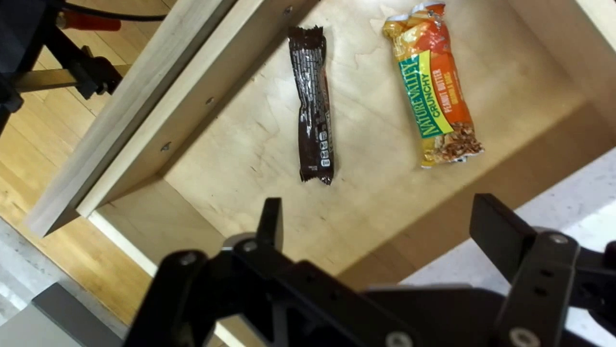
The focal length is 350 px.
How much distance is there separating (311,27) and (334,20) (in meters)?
0.021

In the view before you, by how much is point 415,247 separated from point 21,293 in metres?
1.952

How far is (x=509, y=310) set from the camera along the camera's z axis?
7.6cm

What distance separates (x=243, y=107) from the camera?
1.101ft

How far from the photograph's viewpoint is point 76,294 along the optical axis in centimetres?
152.9

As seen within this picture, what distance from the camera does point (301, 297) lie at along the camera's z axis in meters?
0.083

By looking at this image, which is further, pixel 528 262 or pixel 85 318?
pixel 85 318

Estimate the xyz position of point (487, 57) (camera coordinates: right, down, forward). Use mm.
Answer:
(140, -89, 279)

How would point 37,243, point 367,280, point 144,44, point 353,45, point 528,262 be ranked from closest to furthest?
point 528,262 → point 353,45 → point 367,280 → point 144,44 → point 37,243

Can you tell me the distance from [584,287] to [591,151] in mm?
240

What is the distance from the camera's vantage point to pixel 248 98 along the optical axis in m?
0.331

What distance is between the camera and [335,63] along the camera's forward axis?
30.4 centimetres

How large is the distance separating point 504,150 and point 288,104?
0.632ft

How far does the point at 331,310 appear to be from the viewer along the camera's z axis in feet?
0.255

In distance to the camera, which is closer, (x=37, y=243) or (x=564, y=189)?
(x=564, y=189)

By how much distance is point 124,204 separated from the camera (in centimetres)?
32.4

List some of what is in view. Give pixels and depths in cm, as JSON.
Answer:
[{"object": "Nature Valley granola bar", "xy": [435, 91], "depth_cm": 27.2}, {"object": "drawer", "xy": [245, 149], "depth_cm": 35.0}, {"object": "wooden floor", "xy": [33, 159], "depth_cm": 132.2}, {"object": "brown-wrapped bar", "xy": [315, 106], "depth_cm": 28.8}]

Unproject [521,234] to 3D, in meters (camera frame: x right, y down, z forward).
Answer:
(0.072, 0.022, 0.119)
